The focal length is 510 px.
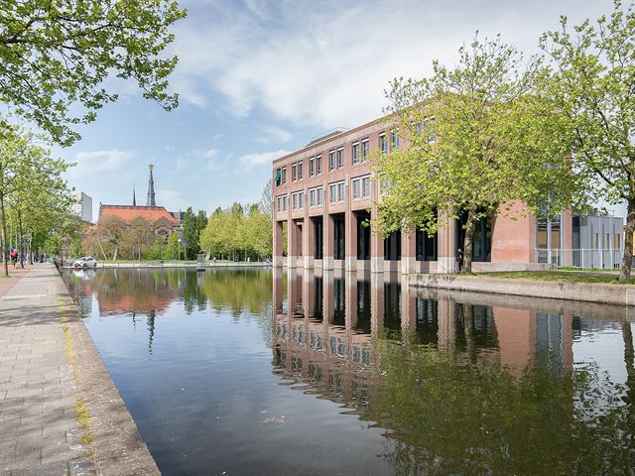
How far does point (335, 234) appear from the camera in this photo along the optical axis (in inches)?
2422

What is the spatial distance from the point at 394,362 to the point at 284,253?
70.6 metres

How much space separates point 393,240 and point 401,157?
21866 mm

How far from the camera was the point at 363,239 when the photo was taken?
56567mm

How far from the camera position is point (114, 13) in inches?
547

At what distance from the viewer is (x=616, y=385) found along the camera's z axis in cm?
804

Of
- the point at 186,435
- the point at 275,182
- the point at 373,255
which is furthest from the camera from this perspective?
the point at 275,182

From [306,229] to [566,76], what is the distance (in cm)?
4220

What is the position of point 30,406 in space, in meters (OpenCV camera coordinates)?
(-3.44, 2.01, 6.19)

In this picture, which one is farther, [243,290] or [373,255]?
[373,255]

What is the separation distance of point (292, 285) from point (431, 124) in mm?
13090

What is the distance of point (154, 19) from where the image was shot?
1479 cm

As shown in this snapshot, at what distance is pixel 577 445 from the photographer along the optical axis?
5.56 metres

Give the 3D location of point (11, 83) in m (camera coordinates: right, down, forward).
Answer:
(-8.84, -4.46, 14.96)

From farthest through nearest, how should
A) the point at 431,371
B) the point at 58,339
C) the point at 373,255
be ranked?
the point at 373,255 → the point at 58,339 → the point at 431,371

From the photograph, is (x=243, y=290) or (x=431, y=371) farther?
(x=243, y=290)

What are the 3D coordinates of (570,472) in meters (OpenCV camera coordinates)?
(2.47, 2.29, 4.90)

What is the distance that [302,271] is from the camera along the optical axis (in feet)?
179

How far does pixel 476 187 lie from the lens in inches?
1081

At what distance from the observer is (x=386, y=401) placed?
726 cm

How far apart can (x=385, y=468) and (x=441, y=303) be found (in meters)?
16.3

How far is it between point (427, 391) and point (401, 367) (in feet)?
5.14

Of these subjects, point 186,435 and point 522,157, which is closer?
point 186,435
